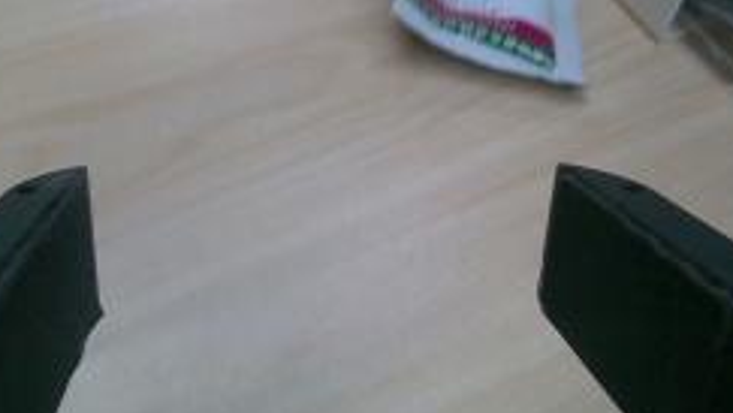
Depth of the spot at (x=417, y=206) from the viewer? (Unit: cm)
19.0 cm
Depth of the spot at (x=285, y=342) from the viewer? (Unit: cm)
16.3 cm
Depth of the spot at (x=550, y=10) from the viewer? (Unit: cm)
23.4 cm
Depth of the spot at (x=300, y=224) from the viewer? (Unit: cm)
17.9 cm
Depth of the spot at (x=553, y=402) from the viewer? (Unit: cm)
17.2 cm
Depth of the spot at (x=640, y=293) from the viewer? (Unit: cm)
8.5 cm
